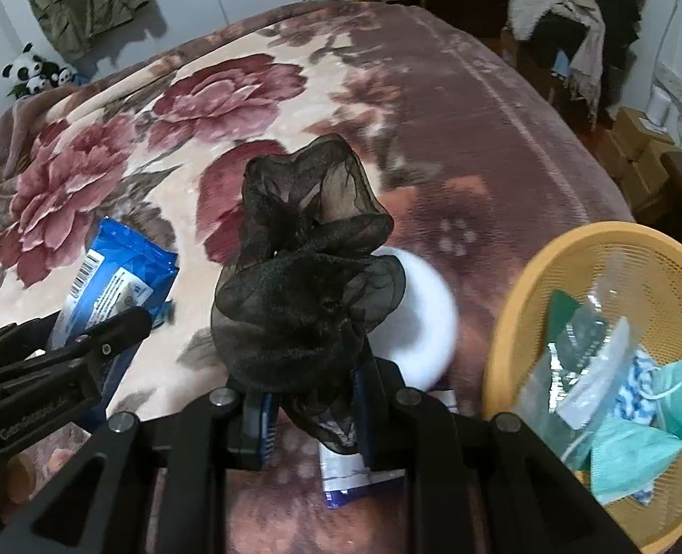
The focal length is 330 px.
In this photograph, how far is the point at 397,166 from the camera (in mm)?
423

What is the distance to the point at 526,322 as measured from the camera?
8.81 inches

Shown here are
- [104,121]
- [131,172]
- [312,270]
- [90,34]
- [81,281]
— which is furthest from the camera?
[90,34]

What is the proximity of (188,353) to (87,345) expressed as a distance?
0.762 feet

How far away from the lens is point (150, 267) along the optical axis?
15.8cm

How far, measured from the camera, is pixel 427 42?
0.63m

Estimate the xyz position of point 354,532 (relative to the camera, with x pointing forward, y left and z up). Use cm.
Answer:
(22.9, -1.8, -22.5)

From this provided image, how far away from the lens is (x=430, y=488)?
0.174ft

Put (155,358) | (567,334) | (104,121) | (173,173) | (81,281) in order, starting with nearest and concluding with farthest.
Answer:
(81,281) → (567,334) → (155,358) → (173,173) → (104,121)

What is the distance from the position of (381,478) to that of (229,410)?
22.5cm

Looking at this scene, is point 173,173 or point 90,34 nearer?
point 173,173

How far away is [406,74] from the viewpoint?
54.8cm

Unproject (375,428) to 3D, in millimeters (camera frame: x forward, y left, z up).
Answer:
(75, -9, -37)

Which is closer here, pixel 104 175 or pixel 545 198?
pixel 545 198

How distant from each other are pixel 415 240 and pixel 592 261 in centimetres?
19.3

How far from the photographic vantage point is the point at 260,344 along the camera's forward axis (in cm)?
8.8

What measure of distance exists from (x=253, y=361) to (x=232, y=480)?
253 mm

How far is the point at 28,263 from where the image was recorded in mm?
493

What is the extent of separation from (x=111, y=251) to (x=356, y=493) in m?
0.27

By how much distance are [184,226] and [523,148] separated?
508 mm

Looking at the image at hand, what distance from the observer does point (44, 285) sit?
44.7 centimetres

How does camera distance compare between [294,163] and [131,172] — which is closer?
[294,163]

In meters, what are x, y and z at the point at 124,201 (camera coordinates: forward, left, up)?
(0.503, 0.393, 0.134)
